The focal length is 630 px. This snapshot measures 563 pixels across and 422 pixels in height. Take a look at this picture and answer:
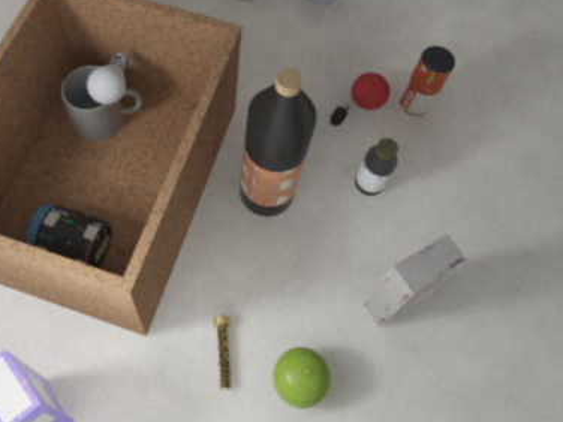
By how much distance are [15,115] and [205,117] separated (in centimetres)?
30.5

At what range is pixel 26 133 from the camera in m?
0.94

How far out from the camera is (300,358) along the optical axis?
0.84 meters

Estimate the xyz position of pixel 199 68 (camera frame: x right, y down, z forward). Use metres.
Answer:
(-0.127, -0.221, 0.947)

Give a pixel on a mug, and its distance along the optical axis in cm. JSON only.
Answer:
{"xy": [98, 118], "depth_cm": 93.9}

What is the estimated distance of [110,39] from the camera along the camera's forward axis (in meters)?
0.94

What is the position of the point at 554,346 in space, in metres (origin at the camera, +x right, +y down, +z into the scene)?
(0.385, 0.189, 0.955)

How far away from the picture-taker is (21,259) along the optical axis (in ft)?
2.33

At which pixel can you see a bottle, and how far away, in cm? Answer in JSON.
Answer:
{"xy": [276, 144], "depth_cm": 77.2}

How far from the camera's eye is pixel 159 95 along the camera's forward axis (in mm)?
1045

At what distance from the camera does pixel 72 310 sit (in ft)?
2.93

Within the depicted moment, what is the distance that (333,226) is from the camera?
989mm

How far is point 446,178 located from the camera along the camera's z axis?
1044 millimetres

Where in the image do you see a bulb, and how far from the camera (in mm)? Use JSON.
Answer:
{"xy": [108, 81], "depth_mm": 875}
